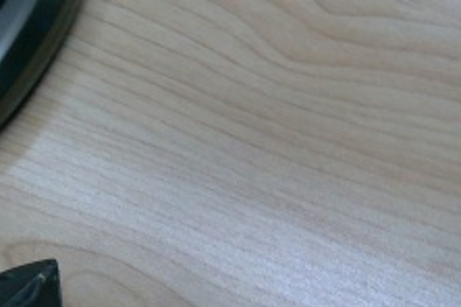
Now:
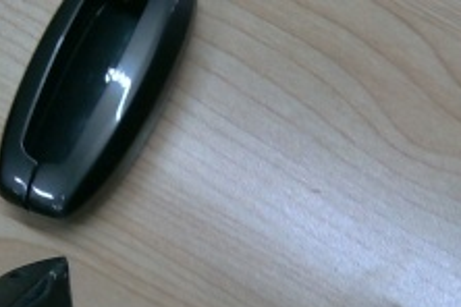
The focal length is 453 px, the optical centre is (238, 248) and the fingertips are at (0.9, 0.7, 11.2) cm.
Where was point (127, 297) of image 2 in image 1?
[24, 214]
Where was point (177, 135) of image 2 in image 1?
[73, 73]
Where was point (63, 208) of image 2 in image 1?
out of view
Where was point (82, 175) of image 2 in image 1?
out of view
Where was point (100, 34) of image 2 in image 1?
out of view
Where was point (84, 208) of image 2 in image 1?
out of view
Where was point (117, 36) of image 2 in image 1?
out of view
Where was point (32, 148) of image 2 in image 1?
out of view
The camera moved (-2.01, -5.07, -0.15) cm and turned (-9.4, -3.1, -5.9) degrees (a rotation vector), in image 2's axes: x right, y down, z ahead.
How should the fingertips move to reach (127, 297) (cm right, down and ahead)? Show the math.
In image 1: (24, 214)
Lens distortion: small
Without the rotation = (24, 214) rotated by (9.4, 3.1, 5.9) degrees = (56, 118)
Shift in y = 118 − 297 = -179 px
Pixels from centre = 118 − 248 = -130 px
Depth = (focal length × move down − pixels from centre × move ahead) / shift = (453 × (-5.07) − (-130) × (-0.15)) / (-179) = (-2296.71 − 19.5) / (-179) = -2316.21 / (-179) = 12.9 cm
Right of the camera = (x − centre x) × depth / focal length = (127 − 238) × 12.9 / 453 = -3.2 cm
Down from the camera = (y − centre y) × depth / focal length = (297 − 248) × 12.9 / 453 = 1.4 cm
Offset = (right, down, depth) − fingertips = (-3.2, 1.4, 12.9) − (0.9, 0.7, 11.2) = (-4.1, 0.7, 1.7) cm
Between the fingers? maybe
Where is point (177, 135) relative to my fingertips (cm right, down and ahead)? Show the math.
In image 1: (73, 73)
Lens distortion: small
Without the rotation = (73, 73) rotated by (9.4, 3.1, 5.9) degrees = (112, -31)
Shift in y = -31 − 135 = -166 px
Pixels from centre = -31 − 248 = -279 px
Depth = (focal length × move down − pixels from centre × move ahead) / shift = (453 × (-5.07) − (-279) × (-0.15)) / (-166) = (-2296.71 − 41.85) / (-166) = -2338.56 / (-166) = 14.1 cm
Right of the camera = (x − centre x) × depth / focal length = (177 − 238) × 14.1 / 453 = -1.9 cm
Down from the camera = (y − centre y) × depth / focal length = (135 − 248) × 14.1 / 453 = -3.5 cm
Offset = (right, down, depth) − fingertips = (-1.9, -3.5, 14.1) − (0.9, 0.7, 11.2) = (-2.8, -4.2, 2.9) cm
Between the fingers? no
